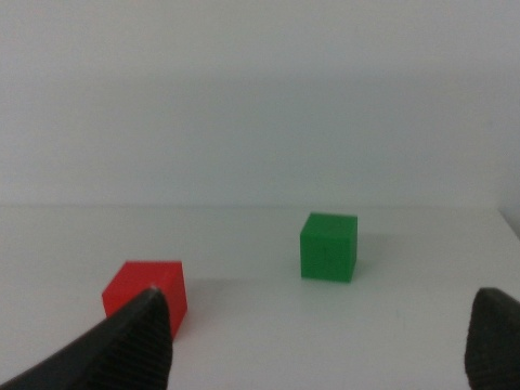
Imagine a barrier running down the left edge of the frame. Which would be nearer to it sideways, the red cube at column 151, row 274 or the green cube at column 329, row 246?
Answer: the red cube
If this photo were rotated a full 360 degrees, would the red cube at column 151, row 274 end up to the left or right of the green cube at column 329, row 246?
Answer: left
